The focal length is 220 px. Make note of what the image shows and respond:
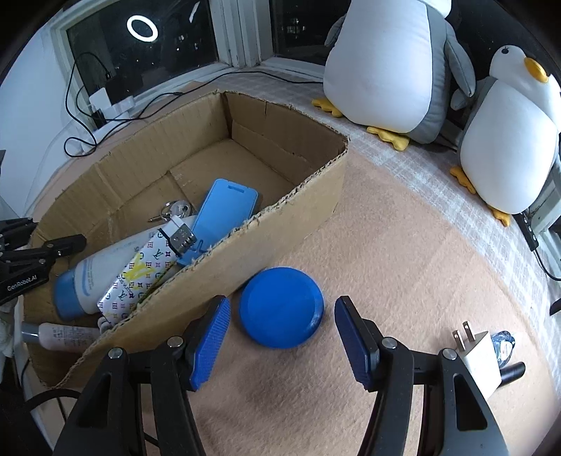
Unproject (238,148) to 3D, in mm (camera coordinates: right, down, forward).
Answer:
(-45, -101, 210)

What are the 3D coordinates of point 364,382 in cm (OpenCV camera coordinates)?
(3.1, 5.2, 6.5)

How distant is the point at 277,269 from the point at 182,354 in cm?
7.7

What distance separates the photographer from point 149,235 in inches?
5.25

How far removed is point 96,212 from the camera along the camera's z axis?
0.546ft

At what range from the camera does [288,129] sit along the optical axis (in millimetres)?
151

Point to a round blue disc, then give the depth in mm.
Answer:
(280, 305), 122 mm

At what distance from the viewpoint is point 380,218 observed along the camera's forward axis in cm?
16.4

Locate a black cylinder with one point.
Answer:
(512, 372)

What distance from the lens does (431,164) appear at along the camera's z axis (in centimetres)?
20.3

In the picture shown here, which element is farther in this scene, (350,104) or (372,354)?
(350,104)

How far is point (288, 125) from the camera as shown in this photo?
0.485 ft

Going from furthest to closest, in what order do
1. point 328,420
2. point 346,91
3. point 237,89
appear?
point 237,89 → point 346,91 → point 328,420

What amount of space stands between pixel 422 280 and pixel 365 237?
5.6cm

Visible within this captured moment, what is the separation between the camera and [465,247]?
14.4 centimetres

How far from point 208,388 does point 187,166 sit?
0.199 m

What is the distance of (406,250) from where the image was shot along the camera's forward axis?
0.148m

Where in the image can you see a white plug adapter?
[477,354]

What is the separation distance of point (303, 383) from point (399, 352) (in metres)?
0.067

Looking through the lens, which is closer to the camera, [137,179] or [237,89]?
[137,179]
